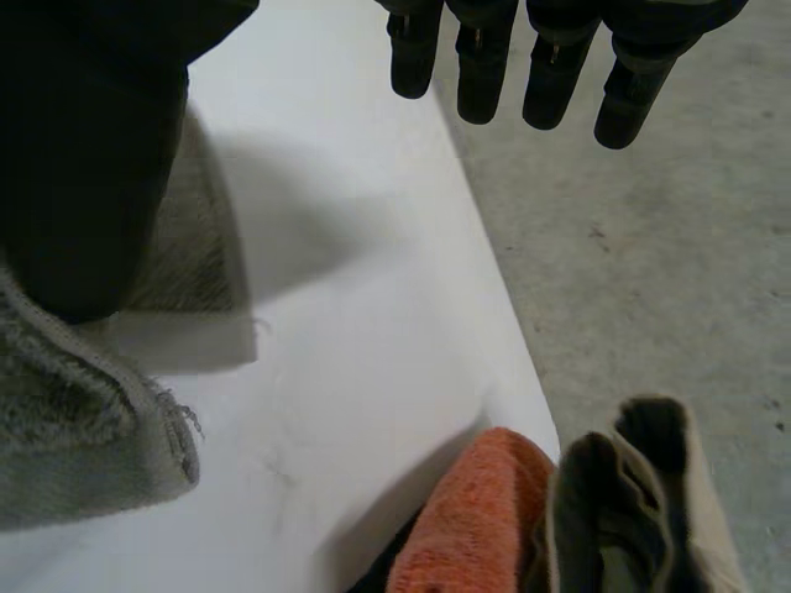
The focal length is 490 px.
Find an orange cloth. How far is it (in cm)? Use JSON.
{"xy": [467, 546], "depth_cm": 16.4}
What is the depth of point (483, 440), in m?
0.286
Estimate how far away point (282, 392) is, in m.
0.210
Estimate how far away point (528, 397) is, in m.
0.502
